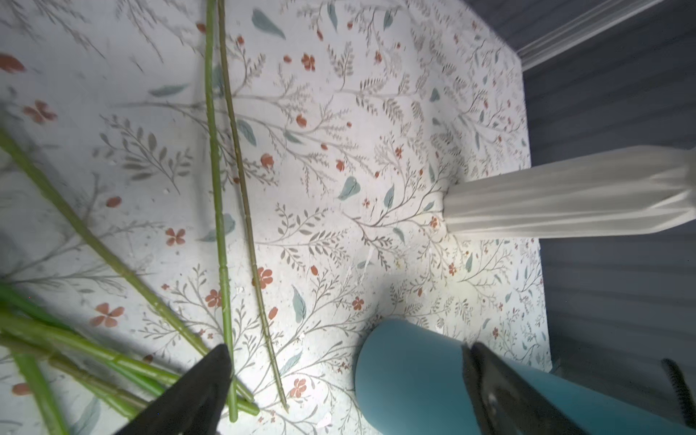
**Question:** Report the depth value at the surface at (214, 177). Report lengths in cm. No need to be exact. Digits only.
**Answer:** 17

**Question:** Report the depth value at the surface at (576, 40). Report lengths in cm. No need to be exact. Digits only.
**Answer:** 58

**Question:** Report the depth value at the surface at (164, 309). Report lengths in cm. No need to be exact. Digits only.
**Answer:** 16

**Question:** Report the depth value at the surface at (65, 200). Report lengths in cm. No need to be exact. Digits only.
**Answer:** 14

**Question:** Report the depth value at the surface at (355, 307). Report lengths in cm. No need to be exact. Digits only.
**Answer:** 25

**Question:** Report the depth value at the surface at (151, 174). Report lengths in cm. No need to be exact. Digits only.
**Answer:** 17

